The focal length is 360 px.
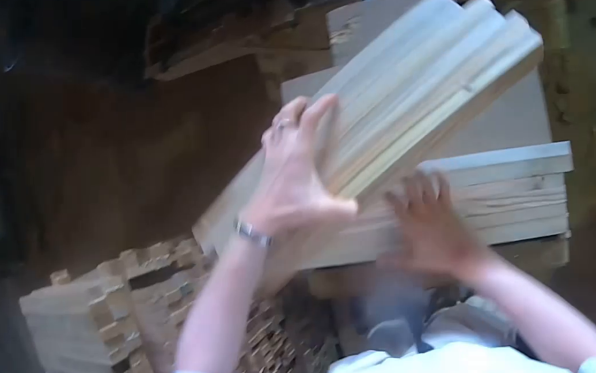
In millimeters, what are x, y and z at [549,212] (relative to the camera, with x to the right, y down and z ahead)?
(363, 34, 422)

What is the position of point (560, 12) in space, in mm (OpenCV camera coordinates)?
(854, -647, 875)

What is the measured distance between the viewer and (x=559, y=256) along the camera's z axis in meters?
0.450

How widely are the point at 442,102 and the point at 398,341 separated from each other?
0.375m

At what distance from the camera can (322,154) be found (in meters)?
0.400

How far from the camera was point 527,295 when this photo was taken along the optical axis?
12.95 inches

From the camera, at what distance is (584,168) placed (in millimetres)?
1008

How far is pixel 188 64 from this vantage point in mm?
1229

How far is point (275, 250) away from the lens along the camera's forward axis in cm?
41.4

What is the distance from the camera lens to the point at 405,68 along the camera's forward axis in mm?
359

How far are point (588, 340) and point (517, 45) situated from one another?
0.337m

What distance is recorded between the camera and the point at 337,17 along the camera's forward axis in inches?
24.40

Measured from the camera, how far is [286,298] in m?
1.111

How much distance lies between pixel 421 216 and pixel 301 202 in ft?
0.588

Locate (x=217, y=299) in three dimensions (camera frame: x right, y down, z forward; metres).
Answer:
(-0.092, 0.118, 0.366)
